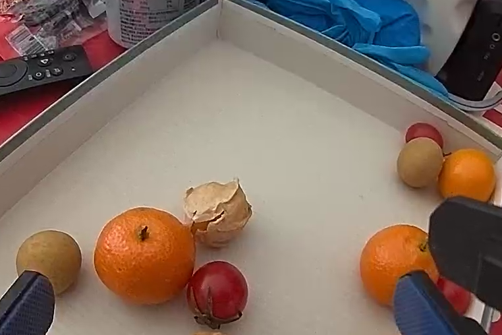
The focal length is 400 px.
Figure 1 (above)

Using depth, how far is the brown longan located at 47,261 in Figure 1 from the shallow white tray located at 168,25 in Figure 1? About 14.6 cm
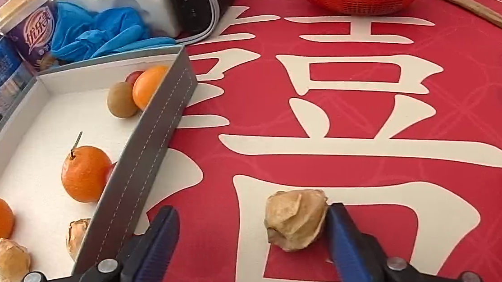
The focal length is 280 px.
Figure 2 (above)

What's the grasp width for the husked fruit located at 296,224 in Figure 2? About 2.5 cm
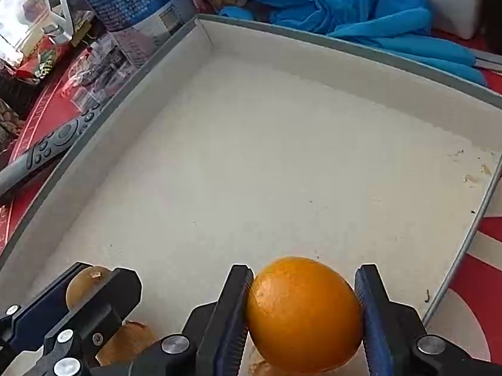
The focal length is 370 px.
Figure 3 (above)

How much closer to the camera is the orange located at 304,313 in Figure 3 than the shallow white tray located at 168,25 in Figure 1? 12.8 cm
